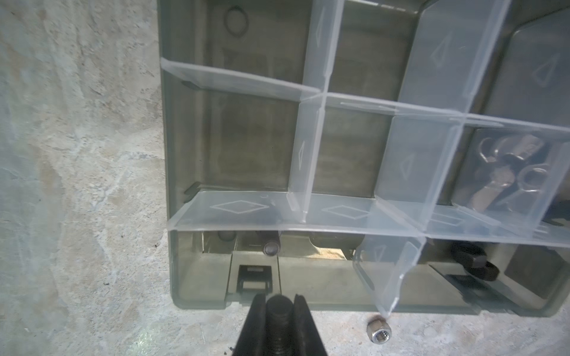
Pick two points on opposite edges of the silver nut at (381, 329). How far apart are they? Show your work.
Actual size ≈ 2.5 cm
Edge pixels: (368, 336), (389, 326)
Size in the image = √((389 - 368)² + (336 - 326)²) = 23 px
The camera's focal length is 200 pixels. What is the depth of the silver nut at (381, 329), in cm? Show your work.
Depth = focal length · actual size / size in the image = 200 · 2.5 / 23 = 21.7 cm
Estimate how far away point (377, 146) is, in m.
0.159
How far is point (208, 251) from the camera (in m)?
0.174
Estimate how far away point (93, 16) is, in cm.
12.3
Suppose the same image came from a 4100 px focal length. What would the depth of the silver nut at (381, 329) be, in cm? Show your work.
Depth = focal length · actual size / size in the image = 4100 · 2.5 / 23 = 445.7 cm
